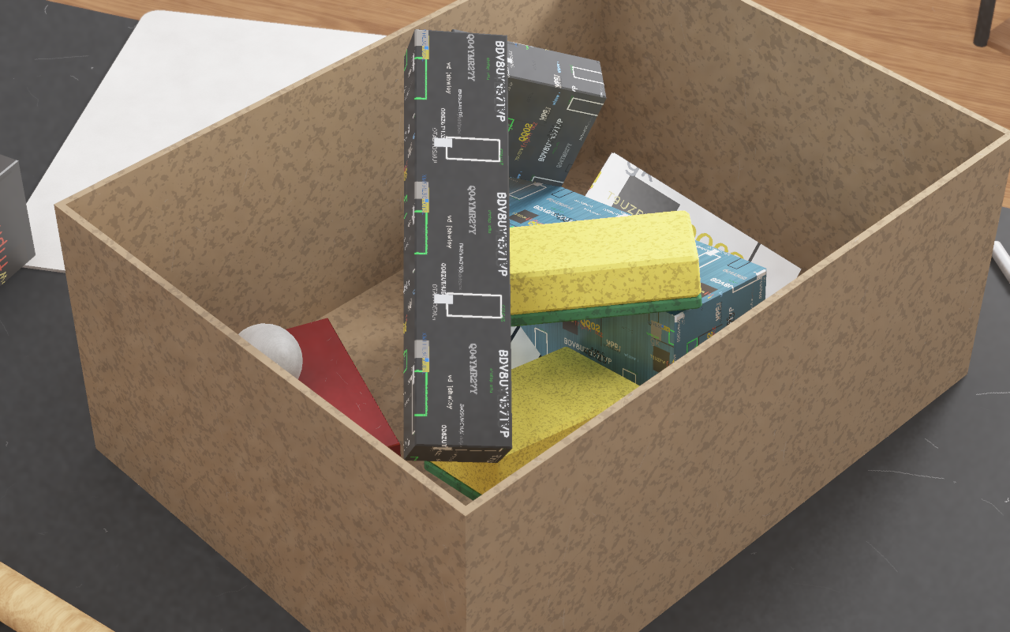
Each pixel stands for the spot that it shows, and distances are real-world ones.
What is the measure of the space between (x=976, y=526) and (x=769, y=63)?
29.0 cm

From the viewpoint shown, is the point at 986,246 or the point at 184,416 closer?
the point at 184,416

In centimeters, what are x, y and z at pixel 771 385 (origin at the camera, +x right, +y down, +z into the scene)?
(13.2, 3.5, 100.7)

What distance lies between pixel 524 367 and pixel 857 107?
25.5 centimetres

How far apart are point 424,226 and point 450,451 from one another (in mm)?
106

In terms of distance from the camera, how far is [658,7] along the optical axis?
122.6 cm

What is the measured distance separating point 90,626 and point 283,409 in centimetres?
16.2

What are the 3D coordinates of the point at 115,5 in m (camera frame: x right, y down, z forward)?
(-0.525, -0.417, 2.746)

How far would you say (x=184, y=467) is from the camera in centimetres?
105.4

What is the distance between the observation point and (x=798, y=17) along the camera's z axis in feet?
8.967

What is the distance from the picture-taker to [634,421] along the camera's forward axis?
0.925 metres

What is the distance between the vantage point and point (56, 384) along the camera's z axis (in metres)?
1.172

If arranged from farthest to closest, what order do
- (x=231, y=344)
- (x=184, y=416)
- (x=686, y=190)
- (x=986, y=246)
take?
1. (x=686, y=190)
2. (x=986, y=246)
3. (x=184, y=416)
4. (x=231, y=344)

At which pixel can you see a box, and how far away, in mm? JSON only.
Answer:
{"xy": [456, 249], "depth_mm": 958}

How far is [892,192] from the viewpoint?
3.786 feet

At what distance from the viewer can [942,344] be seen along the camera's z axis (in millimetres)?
1136

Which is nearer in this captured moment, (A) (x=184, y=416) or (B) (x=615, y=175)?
(A) (x=184, y=416)

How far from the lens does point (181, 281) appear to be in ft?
3.644
